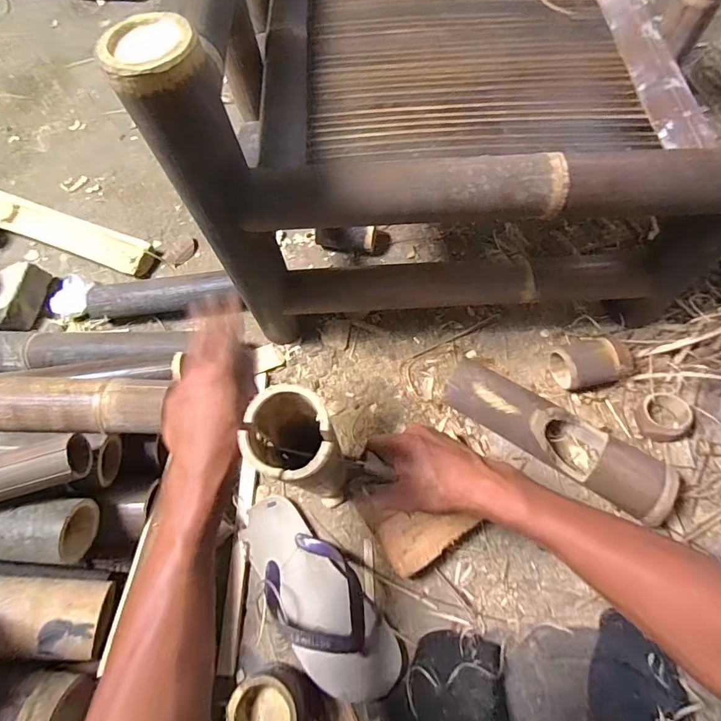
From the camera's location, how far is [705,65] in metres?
0.926

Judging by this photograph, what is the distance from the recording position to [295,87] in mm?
512

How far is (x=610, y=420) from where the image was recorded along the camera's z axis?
683 millimetres

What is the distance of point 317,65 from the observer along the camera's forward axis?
1.708 feet

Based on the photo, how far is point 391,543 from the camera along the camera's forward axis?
23.74 inches

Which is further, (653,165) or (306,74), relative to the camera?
(306,74)

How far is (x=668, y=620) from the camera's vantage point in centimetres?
35.0

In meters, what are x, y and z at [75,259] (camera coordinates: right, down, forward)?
(-0.536, -0.195, 0.829)

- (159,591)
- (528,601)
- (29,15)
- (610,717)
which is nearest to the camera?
(159,591)

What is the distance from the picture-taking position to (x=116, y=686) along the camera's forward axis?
34.1cm

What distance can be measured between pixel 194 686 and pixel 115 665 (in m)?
0.057

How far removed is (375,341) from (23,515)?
1.635ft

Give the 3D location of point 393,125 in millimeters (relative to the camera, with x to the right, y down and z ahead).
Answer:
(39, -276, 487)

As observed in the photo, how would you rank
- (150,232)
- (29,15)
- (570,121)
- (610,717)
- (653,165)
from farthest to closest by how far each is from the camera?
(29,15) > (150,232) > (610,717) > (570,121) > (653,165)

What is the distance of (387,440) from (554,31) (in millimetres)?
559

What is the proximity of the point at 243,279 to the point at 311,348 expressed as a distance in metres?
0.217

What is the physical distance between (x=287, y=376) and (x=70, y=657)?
0.397 meters

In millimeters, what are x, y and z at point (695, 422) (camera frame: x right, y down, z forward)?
(482, 81, 668)

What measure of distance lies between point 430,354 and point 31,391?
0.545m

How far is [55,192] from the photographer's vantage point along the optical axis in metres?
0.878

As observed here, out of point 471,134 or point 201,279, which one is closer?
point 471,134

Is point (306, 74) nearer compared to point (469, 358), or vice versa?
point (306, 74)

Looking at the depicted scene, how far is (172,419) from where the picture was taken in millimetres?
431
